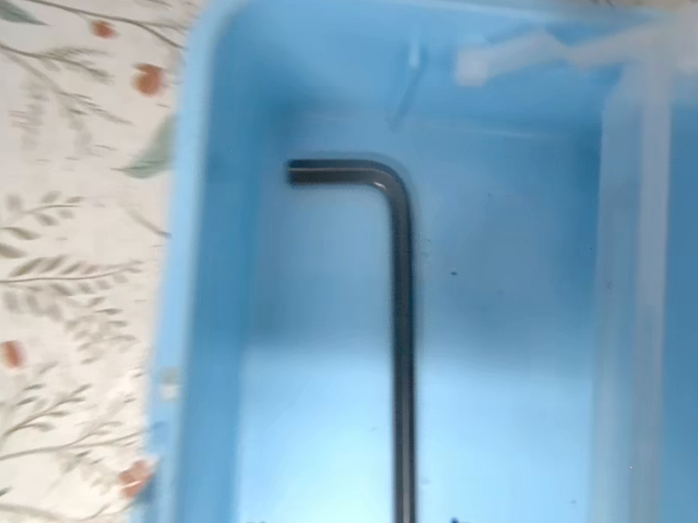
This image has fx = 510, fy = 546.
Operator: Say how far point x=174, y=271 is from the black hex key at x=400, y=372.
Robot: 97 millimeters
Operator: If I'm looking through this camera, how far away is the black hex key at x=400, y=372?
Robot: 186 millimeters
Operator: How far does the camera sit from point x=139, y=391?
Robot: 186 millimeters
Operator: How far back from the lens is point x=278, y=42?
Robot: 148 millimeters
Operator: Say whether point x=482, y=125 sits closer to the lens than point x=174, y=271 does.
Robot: no
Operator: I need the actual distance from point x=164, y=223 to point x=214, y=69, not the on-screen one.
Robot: 78 millimeters
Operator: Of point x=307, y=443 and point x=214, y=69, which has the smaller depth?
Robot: point x=214, y=69
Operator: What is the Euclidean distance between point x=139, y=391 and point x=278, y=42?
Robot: 122 millimeters
